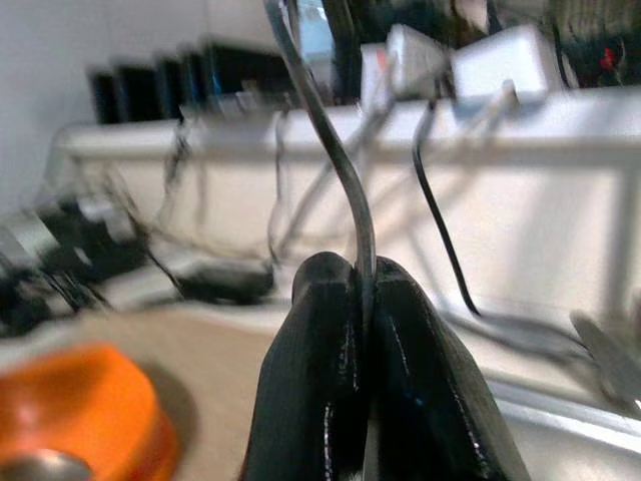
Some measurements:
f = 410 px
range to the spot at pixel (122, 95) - 76.0 centimeters
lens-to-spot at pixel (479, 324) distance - 42.2 centimeters
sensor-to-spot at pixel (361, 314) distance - 7.4 centimeters
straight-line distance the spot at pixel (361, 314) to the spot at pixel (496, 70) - 32.5 centimeters
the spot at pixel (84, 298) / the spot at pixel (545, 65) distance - 63.2 centimeters
